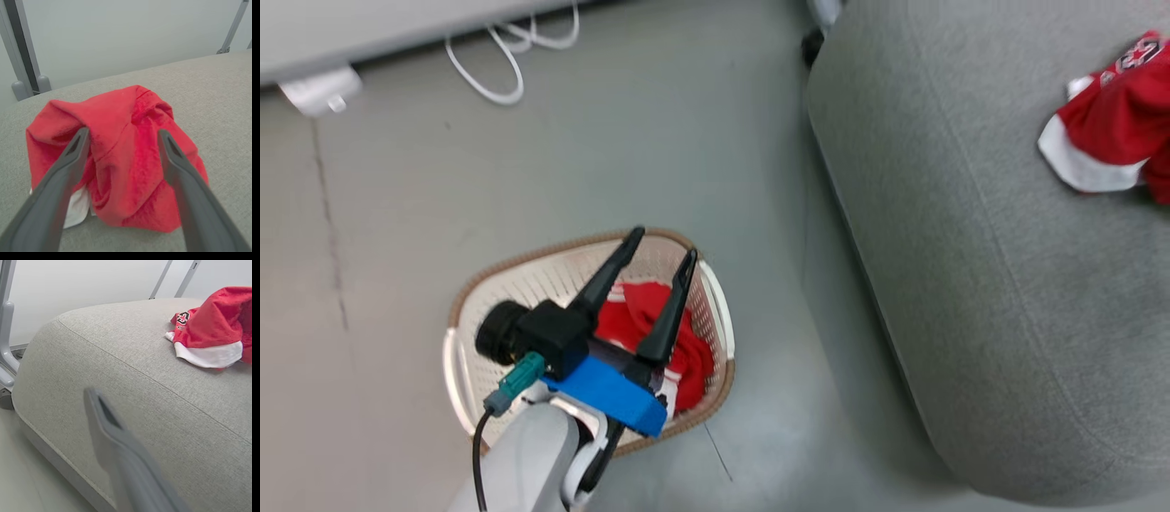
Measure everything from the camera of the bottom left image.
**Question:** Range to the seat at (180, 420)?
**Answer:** It's roughly 37.8 centimetres from the lens.

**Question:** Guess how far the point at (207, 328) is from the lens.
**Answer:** Its depth is about 41.7 centimetres.

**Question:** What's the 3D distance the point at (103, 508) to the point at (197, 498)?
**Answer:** Roughly 18.5 centimetres.

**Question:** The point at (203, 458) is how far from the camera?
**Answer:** The camera is 36.8 centimetres from the point at (203, 458).

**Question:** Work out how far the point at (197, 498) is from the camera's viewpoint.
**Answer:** The point at (197, 498) sits about 37.8 centimetres away.

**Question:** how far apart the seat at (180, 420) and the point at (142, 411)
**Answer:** Estimated: 4.9 centimetres.

